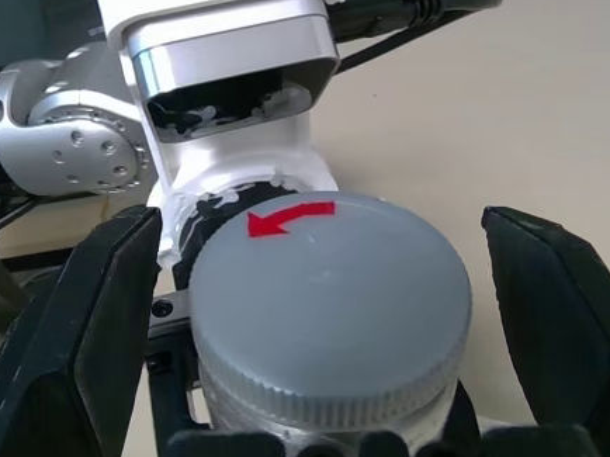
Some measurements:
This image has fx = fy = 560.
The distance from the camera to the round silver cap is 3.8 in.
A gripper closing on the round silver cap needs an opening of about 1.9 in.
